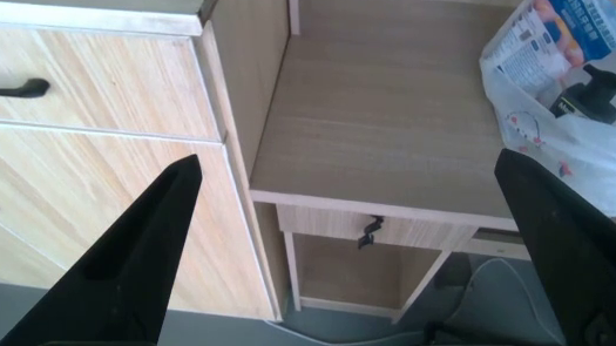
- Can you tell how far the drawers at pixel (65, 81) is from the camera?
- 369 millimetres
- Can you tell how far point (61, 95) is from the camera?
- 386 millimetres
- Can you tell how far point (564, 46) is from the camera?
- 518 millimetres
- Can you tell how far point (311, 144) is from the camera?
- 558 millimetres
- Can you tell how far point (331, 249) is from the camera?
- 1100 millimetres
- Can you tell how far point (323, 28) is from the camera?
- 716 millimetres
